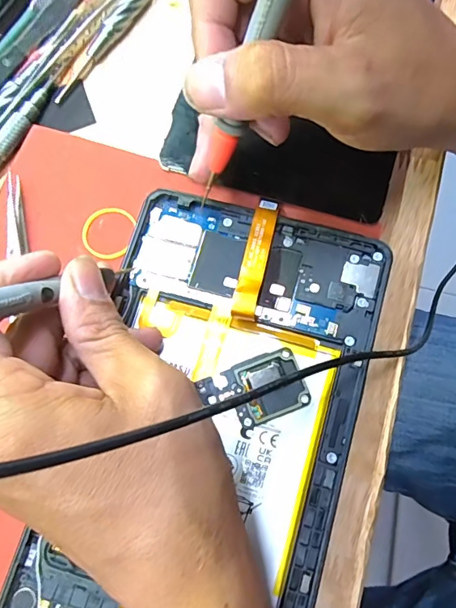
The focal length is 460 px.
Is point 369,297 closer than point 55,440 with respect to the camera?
No

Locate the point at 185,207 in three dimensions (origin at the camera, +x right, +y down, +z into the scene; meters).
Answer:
(-0.021, -0.048, 0.231)

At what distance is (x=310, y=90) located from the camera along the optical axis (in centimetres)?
14.9

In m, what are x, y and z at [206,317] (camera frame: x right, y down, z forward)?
(-0.010, 0.007, 0.215)

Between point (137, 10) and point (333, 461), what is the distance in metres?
0.270

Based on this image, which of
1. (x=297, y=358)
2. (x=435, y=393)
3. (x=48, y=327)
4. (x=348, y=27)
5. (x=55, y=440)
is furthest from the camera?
(x=435, y=393)

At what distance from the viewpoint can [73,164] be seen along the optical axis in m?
0.248

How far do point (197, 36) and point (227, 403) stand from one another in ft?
0.418

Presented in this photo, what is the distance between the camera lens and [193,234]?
22.7cm

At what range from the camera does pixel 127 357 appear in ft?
0.514

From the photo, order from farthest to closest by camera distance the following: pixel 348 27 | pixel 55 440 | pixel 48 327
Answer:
pixel 48 327 → pixel 348 27 → pixel 55 440

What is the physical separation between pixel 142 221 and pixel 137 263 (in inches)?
0.88

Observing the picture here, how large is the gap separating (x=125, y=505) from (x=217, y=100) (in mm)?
135

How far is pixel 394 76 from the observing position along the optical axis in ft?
0.501

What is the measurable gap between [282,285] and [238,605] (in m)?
0.131

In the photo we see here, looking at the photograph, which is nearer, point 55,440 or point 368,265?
point 55,440

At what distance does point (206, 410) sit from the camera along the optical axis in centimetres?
12.9

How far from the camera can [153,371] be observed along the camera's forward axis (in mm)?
150

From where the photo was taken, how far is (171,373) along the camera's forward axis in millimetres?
153

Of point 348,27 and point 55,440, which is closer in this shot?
point 55,440

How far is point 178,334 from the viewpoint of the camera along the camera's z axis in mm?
214

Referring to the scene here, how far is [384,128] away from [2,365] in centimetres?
14.8

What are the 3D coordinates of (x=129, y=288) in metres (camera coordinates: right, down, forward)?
(-0.047, -0.007, 0.223)
